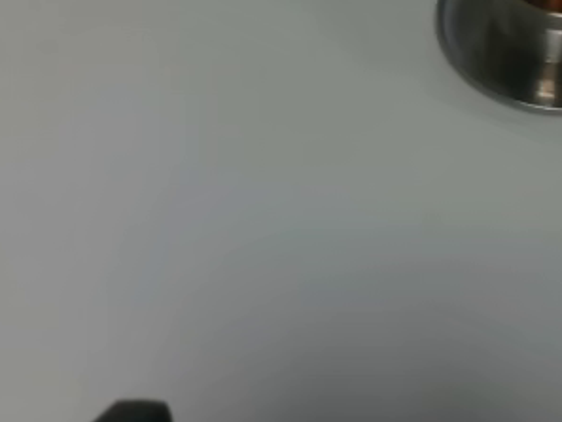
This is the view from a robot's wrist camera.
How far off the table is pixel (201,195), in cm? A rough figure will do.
0cm

